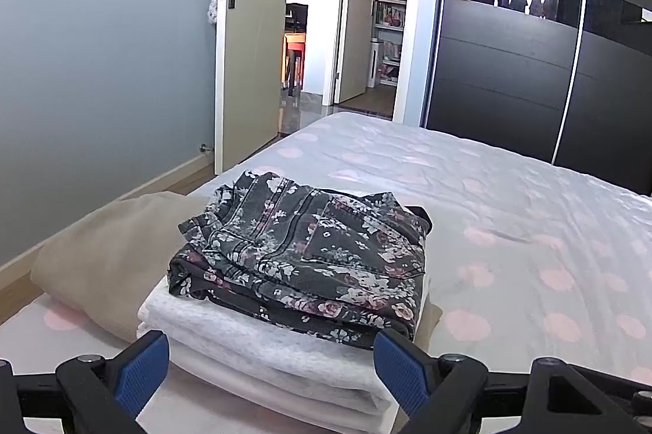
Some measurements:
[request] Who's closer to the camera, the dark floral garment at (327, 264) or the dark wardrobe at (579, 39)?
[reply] the dark floral garment
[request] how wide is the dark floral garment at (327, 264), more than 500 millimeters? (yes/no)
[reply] no
